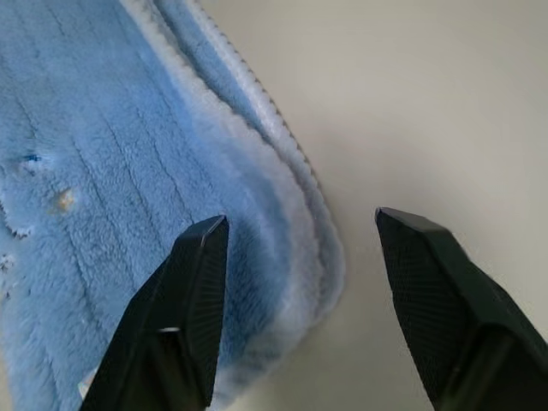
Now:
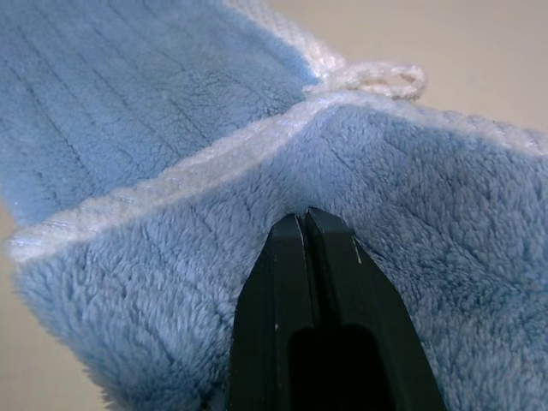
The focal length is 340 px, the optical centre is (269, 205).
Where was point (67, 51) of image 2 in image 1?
out of view
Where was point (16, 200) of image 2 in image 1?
out of view
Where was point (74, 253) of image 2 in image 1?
out of view
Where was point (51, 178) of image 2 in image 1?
out of view
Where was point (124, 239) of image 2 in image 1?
out of view
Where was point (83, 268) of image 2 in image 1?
out of view
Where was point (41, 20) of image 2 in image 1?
out of view
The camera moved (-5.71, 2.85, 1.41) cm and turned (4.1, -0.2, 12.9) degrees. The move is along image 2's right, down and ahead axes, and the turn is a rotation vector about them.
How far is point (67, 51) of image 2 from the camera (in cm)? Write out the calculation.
In image 1: out of view, so can't triangulate
Depth ≈ 13.9 cm
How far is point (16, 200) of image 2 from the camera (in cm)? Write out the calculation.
In image 1: out of view, so can't triangulate
Depth ≈ 10.4 cm
